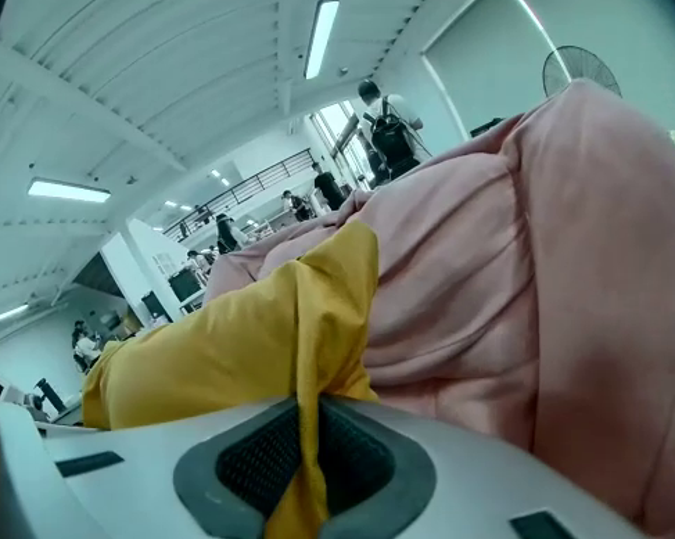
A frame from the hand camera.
**dist the surface at (487, 428) to the surface at (142, 200) (centimetres)?**
438.9 cm

**How far is the surface at (460, 395) from where the picture was taken (centimetres)?**
17.5 cm

**Check: the surface at (142, 200) nearer than 100 cm to camera?**
No

